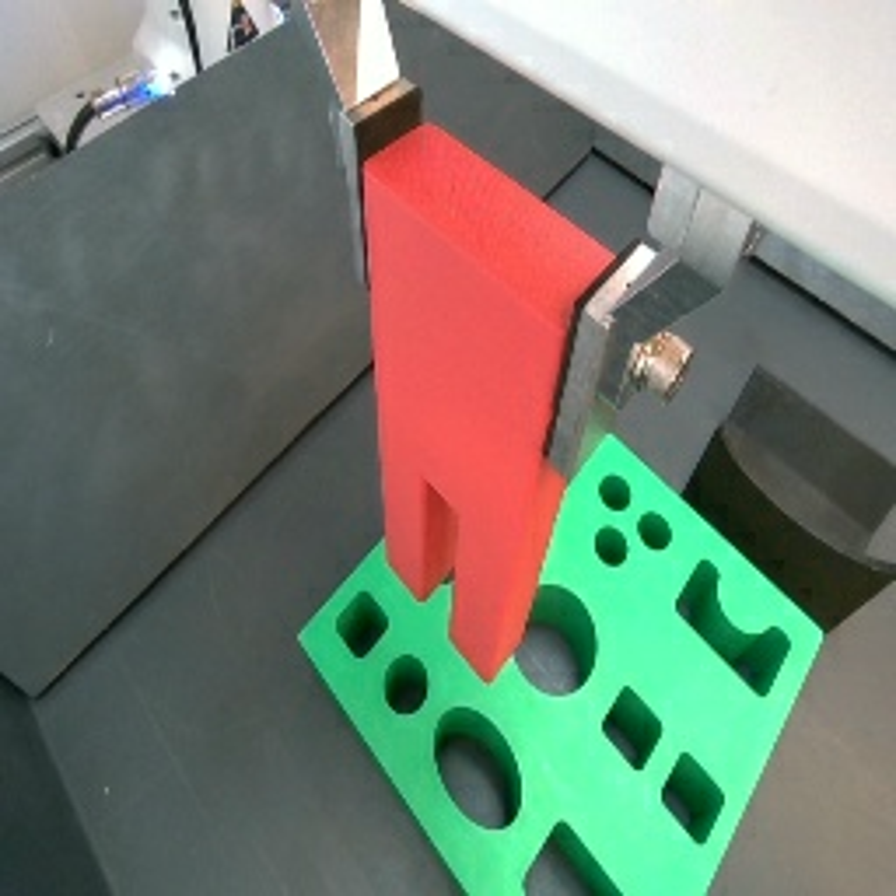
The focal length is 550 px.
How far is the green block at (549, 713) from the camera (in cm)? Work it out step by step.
Actual size ~ 24.0 cm
Edge pixels: (409, 807), (759, 574)
Size in pixels = sqrt((759 - 409)**2 + (807 - 574)**2) = 420 px
Depth = focal length * actual size / size in pixels = 550 * 24.0 / 420 = 31.4 cm
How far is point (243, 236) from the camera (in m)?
0.42
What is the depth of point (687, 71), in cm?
6.9
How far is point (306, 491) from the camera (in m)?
0.43
